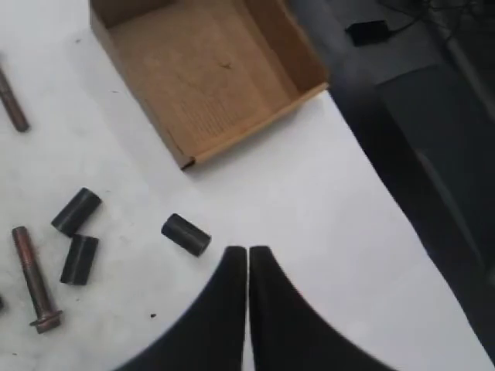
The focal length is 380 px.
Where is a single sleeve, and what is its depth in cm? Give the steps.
Pixel: (186, 234)
Opposite edges: (166, 221), (205, 248)
Size in the image = sqrt((205 - 166)^2 + (248 - 221)^2) = 47 px
Physical size: about 3.9 cm
Depth = focal length * physical size / size in the image = 380 * 3.9 / 47 = 31.5 cm
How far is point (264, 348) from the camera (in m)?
0.072
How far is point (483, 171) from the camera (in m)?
0.894
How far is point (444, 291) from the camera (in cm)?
39.5
